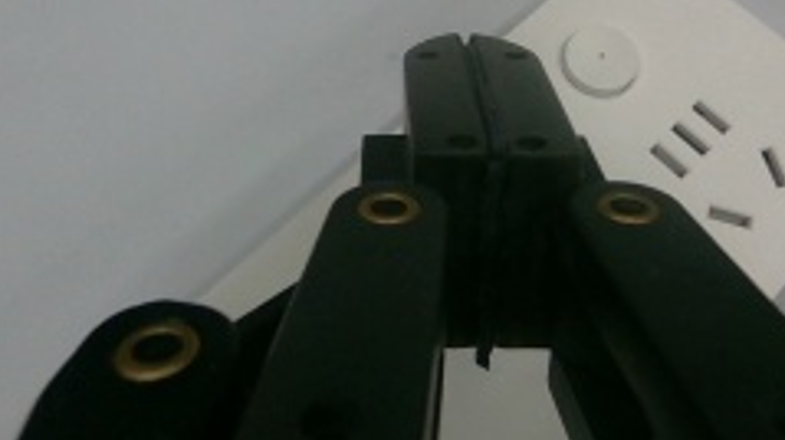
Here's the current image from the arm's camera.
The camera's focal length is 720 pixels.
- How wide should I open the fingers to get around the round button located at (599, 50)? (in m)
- 0.015m.
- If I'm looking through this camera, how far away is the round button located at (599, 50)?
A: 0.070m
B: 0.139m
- B
